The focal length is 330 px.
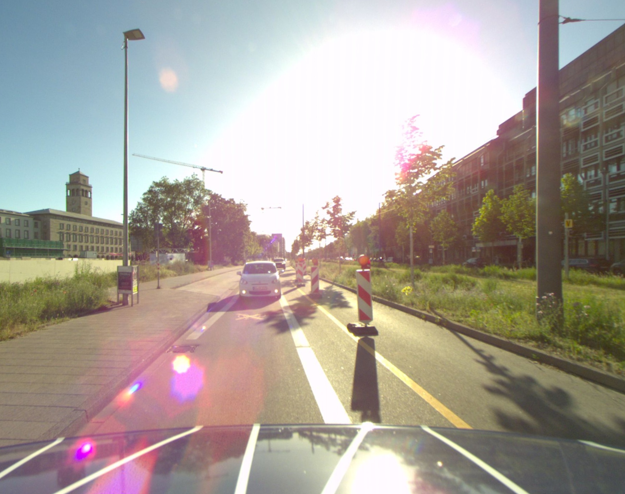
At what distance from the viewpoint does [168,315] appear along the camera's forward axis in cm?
881

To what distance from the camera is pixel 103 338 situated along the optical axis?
19.7 feet

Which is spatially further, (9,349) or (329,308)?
(329,308)

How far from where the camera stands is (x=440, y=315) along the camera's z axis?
841 cm

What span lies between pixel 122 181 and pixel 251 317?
585cm

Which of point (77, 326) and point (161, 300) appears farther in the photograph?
point (161, 300)

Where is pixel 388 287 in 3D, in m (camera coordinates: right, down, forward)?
(2.45, 1.42, 11.93)

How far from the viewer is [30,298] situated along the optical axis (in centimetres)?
809

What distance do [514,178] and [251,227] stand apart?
46.0 meters

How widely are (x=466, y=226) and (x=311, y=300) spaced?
65797 millimetres

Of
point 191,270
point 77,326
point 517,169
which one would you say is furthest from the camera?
point 517,169

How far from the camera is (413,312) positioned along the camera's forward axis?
9.14 m

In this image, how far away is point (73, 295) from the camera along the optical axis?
909cm

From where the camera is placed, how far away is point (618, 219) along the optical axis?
3956cm

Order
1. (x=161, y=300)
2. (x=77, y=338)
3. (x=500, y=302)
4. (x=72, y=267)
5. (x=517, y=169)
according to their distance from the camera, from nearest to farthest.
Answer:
(x=77, y=338), (x=500, y=302), (x=161, y=300), (x=72, y=267), (x=517, y=169)

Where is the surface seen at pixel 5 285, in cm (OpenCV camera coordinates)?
(-985, 121, 887)

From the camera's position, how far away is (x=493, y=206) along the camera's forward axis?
153ft

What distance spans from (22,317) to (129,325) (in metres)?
2.19

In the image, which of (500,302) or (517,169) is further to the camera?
(517,169)

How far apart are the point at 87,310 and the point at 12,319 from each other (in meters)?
2.26

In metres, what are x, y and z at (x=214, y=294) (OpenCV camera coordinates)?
(-4.91, 2.31, 15.31)

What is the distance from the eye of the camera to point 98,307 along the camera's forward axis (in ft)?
29.9

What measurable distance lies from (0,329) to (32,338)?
1.88 ft
